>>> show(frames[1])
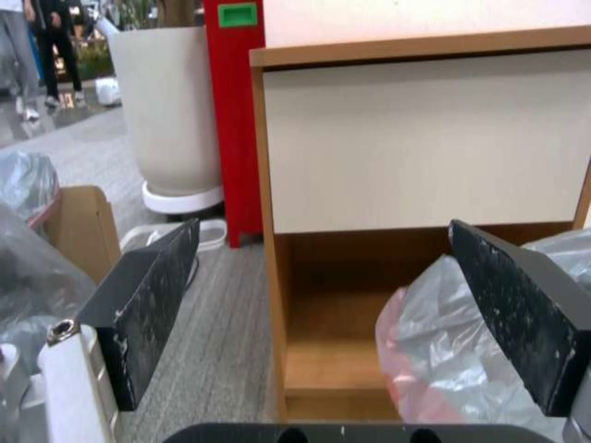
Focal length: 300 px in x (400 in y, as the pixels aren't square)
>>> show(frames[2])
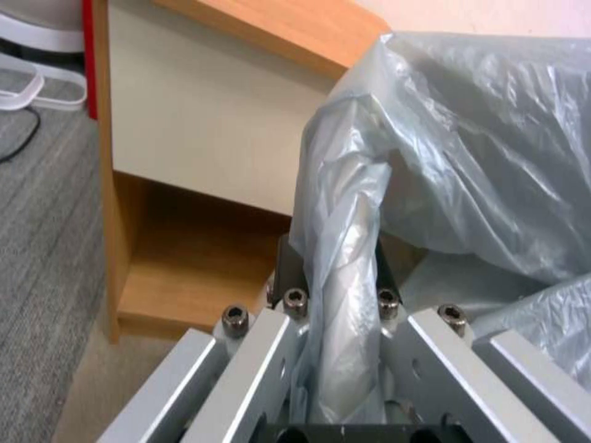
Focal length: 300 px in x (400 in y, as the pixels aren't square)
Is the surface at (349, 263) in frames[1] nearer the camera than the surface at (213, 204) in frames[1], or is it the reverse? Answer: surface at (349, 263) in frames[1]
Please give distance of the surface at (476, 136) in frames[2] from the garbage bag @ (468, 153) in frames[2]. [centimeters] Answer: 0.6
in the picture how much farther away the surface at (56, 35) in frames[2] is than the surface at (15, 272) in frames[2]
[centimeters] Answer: 29.7
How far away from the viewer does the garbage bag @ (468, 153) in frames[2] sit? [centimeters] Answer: 14.4
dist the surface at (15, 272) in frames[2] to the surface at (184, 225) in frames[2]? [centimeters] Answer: 27.7
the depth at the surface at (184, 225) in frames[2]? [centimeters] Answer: 60.2
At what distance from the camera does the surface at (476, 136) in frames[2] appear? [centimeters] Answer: 14.1
